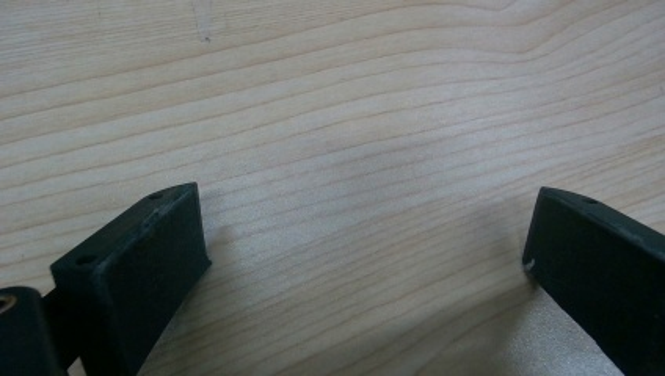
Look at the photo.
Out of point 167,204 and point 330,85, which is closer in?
Point 167,204.
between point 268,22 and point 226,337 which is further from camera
Point 268,22.
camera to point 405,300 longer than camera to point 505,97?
No.
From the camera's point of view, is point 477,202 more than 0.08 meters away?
Yes.
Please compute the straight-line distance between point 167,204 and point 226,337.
0.039 meters.
